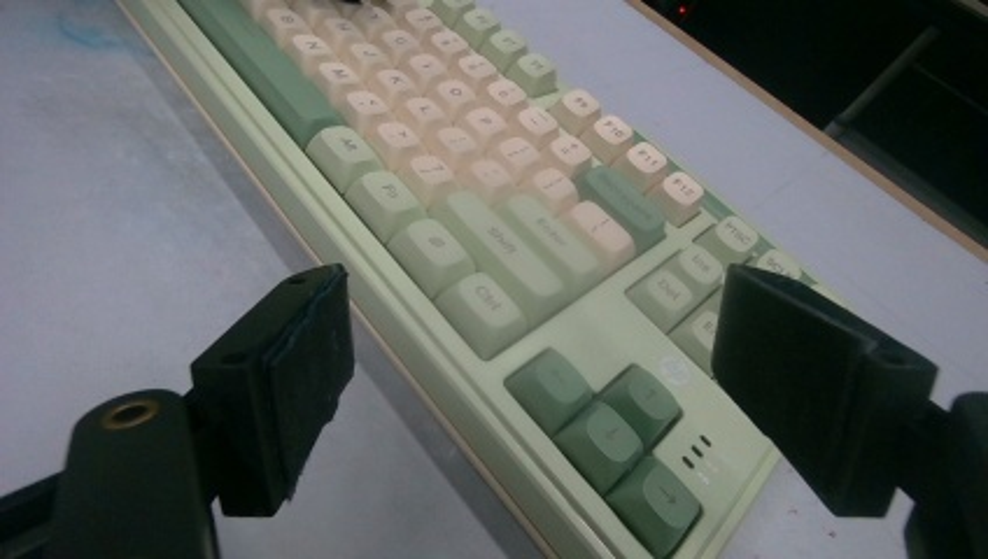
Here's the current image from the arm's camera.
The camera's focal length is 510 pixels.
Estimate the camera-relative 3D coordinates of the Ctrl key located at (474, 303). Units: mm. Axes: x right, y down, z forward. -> (-5, 7, 140)
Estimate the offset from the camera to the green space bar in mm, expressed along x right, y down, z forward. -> (-68, -61, 171)
